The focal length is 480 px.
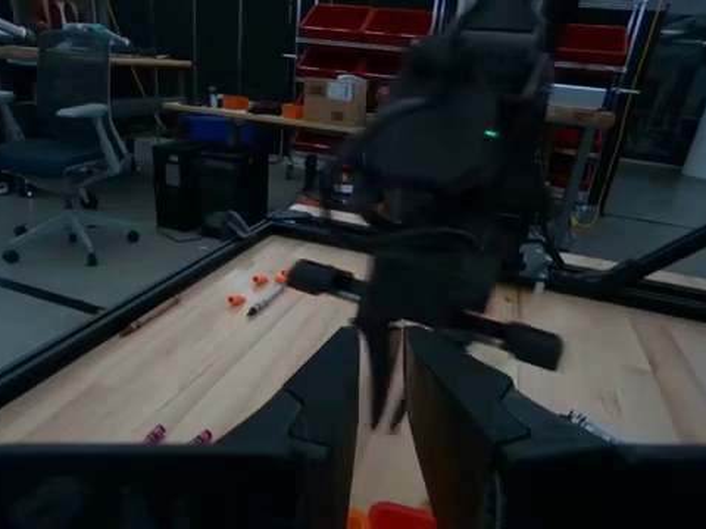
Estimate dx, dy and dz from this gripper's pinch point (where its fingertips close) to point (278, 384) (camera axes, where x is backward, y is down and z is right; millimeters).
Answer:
(-317, 88, -75)

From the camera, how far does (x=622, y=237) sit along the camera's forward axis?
344.0cm

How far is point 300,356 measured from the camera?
470mm

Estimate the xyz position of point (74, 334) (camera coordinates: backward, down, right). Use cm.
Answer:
(-43.7, 6.5, -26.1)

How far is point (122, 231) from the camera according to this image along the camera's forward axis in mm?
3014

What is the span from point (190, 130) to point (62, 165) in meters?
1.247

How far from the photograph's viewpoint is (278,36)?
4.376m

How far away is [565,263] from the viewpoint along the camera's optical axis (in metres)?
0.725

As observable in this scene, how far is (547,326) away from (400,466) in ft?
1.018

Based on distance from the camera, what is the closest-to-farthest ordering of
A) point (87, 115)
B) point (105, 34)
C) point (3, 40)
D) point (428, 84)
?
1. point (428, 84)
2. point (87, 115)
3. point (105, 34)
4. point (3, 40)

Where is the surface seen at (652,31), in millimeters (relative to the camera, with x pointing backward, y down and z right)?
(-3540, -1726, 2214)

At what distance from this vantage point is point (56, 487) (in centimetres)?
3.4

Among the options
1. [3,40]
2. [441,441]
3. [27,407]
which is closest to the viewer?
[441,441]

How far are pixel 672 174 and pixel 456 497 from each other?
21.149 feet

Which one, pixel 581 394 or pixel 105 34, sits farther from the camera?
pixel 105 34

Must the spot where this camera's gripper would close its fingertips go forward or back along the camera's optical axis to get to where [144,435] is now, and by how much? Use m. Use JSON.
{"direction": "forward", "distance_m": 0.244}

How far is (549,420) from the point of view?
2.55 inches

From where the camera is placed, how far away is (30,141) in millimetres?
2547

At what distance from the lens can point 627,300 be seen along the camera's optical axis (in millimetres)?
654

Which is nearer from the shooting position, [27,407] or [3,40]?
[27,407]

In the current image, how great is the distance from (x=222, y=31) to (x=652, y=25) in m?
3.591

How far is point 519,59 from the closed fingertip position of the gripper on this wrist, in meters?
0.258

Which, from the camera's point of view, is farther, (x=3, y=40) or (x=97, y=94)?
(x=3, y=40)

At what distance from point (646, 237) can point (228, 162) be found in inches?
117.68

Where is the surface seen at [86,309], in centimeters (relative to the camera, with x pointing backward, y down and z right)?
(-207.9, 19.9, -118.4)

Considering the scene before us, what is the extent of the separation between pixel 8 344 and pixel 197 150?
1645mm

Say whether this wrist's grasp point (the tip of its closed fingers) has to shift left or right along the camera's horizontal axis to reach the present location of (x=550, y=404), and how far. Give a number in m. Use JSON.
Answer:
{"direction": "right", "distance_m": 0.172}
